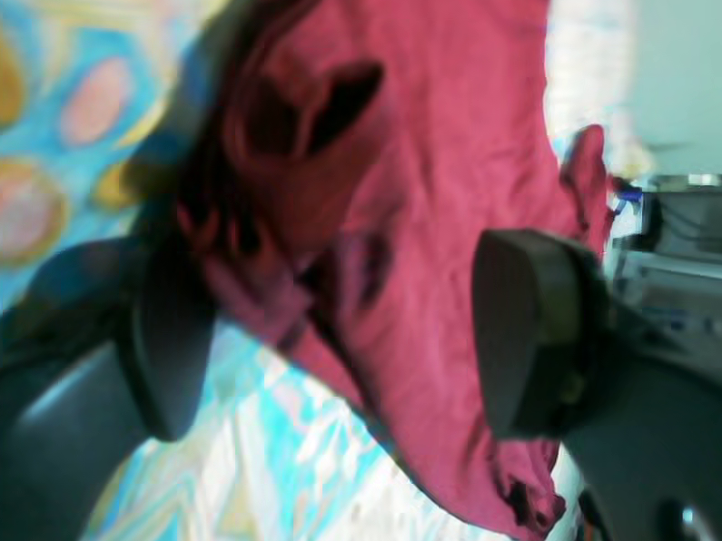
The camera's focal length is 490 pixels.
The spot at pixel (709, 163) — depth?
83.7 centimeters
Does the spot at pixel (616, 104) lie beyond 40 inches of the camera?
no
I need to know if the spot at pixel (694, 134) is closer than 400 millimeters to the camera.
no
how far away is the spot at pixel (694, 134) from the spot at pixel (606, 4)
46.1 centimeters
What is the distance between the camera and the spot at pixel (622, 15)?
53.6 centimeters
